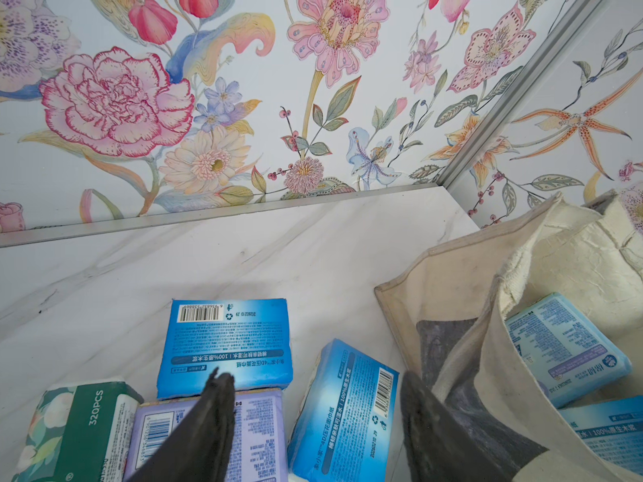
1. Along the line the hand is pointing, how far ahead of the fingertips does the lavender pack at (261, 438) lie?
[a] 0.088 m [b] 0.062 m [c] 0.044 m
[a] 0.088 m
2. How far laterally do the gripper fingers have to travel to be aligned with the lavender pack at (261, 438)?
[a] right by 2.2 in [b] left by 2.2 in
[b] left by 2.2 in
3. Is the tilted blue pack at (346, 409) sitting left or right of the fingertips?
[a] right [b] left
[a] right
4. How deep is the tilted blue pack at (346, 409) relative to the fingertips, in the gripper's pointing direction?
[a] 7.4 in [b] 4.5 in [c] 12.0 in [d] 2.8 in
[b] 4.5 in
